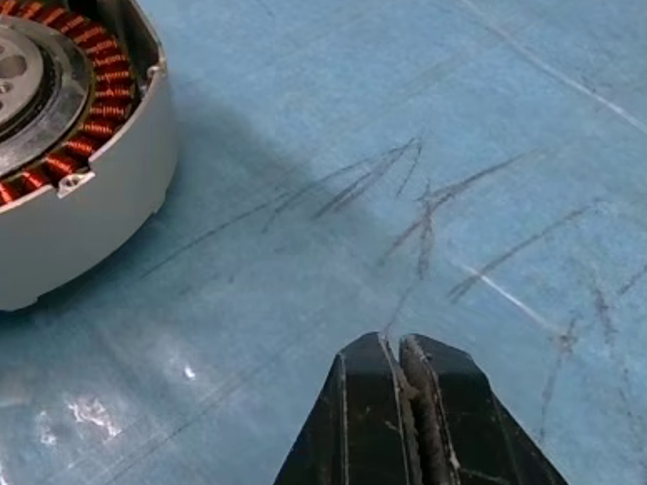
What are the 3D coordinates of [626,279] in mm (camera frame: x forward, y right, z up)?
(146, 67, -8)

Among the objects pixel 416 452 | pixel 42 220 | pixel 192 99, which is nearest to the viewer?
pixel 416 452

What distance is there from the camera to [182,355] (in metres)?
0.13

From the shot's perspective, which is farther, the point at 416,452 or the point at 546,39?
the point at 546,39

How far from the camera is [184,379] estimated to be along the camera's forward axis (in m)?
0.13

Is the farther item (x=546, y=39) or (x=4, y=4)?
(x=546, y=39)

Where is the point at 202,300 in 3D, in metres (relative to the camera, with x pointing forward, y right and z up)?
(0.139, -0.026, -0.013)

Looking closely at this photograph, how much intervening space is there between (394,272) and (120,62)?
7.6cm

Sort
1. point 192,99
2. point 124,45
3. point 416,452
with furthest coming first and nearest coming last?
point 192,99, point 124,45, point 416,452

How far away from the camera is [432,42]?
0.659 ft

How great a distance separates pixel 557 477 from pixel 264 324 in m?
0.08

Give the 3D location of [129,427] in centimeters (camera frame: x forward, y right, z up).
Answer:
(12.0, -3.6, -3.4)

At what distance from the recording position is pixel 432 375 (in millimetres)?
77

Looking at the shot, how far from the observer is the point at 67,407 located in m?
0.12

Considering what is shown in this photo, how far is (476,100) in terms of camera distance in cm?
18.4

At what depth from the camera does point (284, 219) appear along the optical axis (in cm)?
15.4

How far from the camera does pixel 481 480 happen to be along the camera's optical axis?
0.207 feet

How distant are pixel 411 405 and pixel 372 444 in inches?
0.42

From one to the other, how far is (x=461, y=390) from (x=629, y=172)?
117mm

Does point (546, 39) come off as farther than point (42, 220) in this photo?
Yes

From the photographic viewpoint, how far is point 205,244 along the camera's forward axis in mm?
149

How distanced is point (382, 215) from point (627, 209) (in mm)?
59

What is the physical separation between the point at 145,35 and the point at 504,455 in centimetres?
11.8
